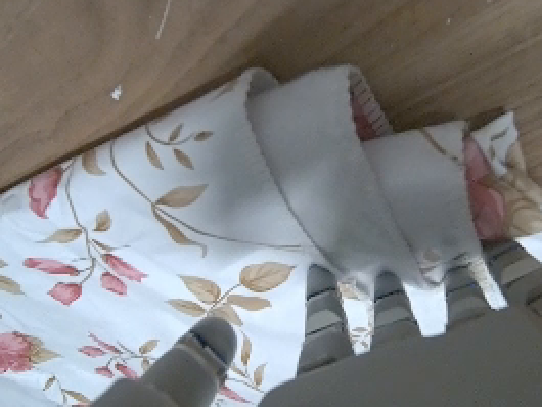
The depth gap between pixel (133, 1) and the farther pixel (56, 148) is 6 centimeters.
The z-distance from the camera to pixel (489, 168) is 15 centimeters.
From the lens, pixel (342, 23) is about 14 centimeters away.
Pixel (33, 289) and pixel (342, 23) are 21 centimeters apart.
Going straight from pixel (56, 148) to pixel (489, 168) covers 18 centimeters.
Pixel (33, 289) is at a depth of 26 centimeters.
